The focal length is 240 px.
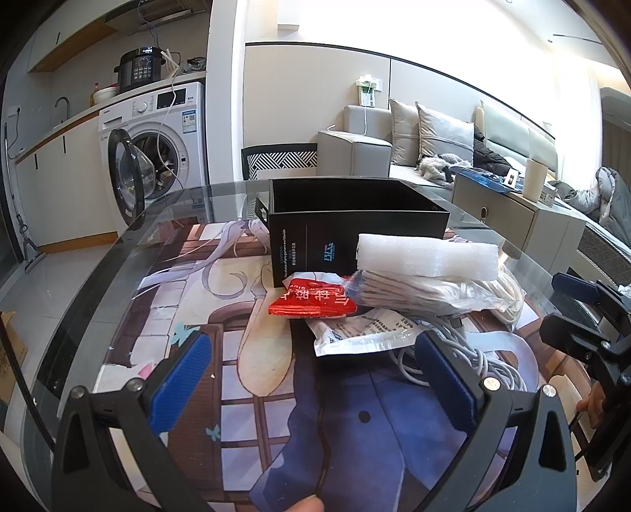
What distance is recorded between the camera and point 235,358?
0.518 feet

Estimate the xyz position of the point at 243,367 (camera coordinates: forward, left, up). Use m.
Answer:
(0.152, 0.049, -0.074)

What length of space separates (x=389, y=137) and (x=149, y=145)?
58.54 inches

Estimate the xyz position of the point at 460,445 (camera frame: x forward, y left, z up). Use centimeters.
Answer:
(9.7, -9.1, -11.4)

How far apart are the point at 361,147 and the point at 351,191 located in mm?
731

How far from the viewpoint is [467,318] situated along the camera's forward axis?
0.192 meters

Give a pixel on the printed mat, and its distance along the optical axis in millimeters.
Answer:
(276, 394), 137 millimeters

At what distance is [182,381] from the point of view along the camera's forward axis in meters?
0.074

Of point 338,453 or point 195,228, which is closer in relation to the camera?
point 338,453

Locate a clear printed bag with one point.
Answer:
(363, 333)

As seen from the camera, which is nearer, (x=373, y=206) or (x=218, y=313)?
(x=218, y=313)

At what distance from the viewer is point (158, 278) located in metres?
0.229

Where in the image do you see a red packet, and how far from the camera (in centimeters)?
(312, 301), 16.9 centimeters

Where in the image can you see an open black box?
[355, 232]

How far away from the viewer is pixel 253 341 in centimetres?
17.3

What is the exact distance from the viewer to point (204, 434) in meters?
0.106

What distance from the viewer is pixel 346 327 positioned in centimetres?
16.3

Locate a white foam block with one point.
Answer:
(428, 256)

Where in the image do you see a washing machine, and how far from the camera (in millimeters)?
[158,150], 905 millimeters

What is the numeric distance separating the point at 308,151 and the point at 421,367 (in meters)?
1.700

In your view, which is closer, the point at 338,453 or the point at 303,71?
the point at 338,453

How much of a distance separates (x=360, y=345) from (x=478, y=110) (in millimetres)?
2372

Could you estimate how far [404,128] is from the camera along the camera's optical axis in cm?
131.4
